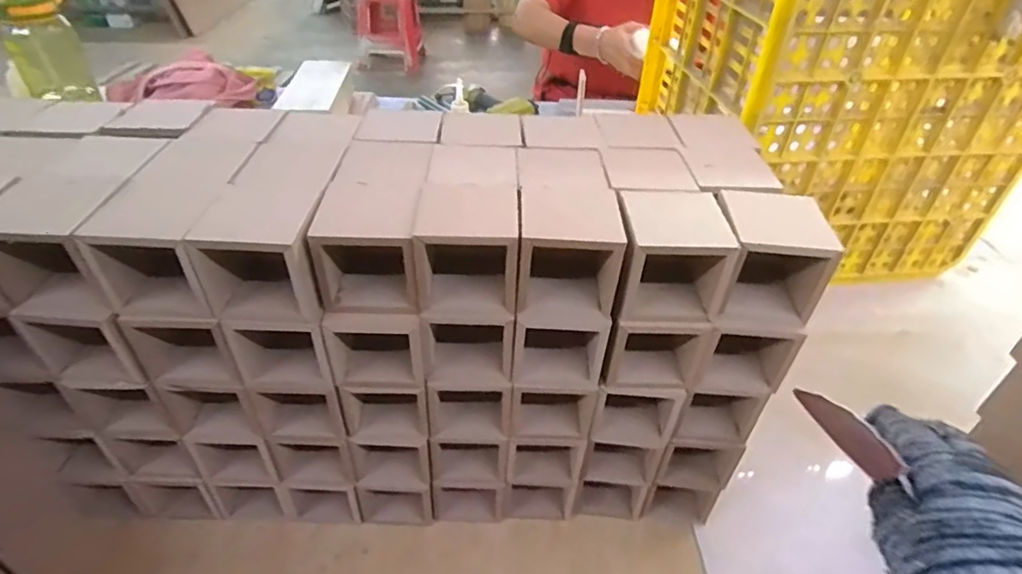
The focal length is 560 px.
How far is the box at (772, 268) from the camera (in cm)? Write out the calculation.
Endpoints: (780, 193), (781, 327)
Actual span ~ 8.8 cm
Span in the image = sqrt((781 - 780)**2 + (327 - 193)**2) = 134 px
Depth = focal length * actual span / span in the image = 560 * 8.8 / 134 = 36.8 cm
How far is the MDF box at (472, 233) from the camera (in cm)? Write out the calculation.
Endpoints: (468, 146), (463, 320)
Actual span ~ 11.9 cm
Span in the image = sqrt((468 - 463)**2 + (320 - 146)**2) = 174 px
Depth = focal length * actual span / span in the image = 560 * 11.9 / 174 = 38.3 cm
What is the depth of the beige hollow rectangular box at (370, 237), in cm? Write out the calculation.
Endpoints: (375, 142), (359, 311)
Actual span ~ 11.7 cm
Span in the image = sqrt((375 - 359)**2 + (311 - 142)**2) = 170 px
Depth = focal length * actual span / span in the image = 560 * 11.7 / 170 = 38.5 cm
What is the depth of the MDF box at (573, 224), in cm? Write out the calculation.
Endpoints: (558, 149), (557, 322)
Actual span ~ 11.8 cm
Span in the image = sqrt((558 - 557)**2 + (322 - 149)**2) = 173 px
Depth = focal length * actual span / span in the image = 560 * 11.8 / 173 = 38.2 cm
